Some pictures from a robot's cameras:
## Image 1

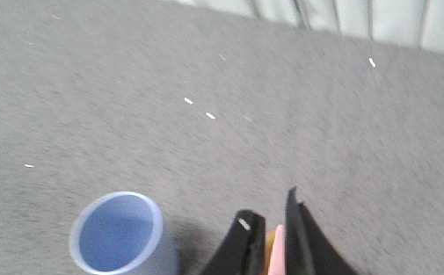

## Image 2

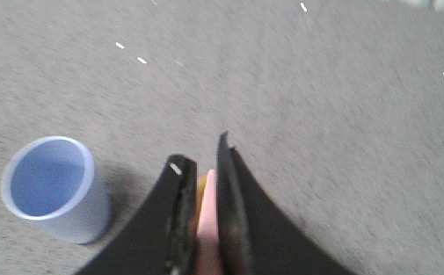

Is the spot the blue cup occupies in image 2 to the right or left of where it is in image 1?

left

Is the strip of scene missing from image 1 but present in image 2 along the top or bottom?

bottom

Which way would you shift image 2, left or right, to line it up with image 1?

right

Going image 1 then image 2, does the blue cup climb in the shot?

yes

